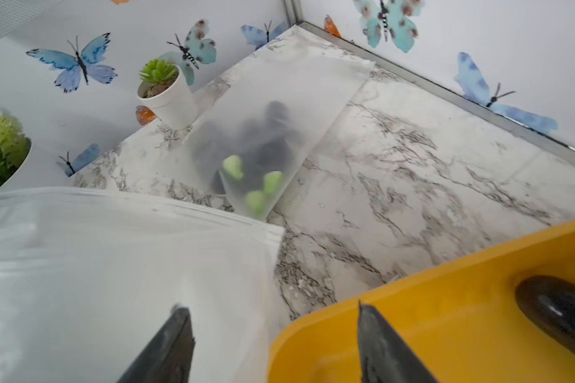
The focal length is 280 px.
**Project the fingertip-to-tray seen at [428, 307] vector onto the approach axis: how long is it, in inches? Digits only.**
4.3

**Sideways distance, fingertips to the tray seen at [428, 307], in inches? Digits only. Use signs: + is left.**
-5.6

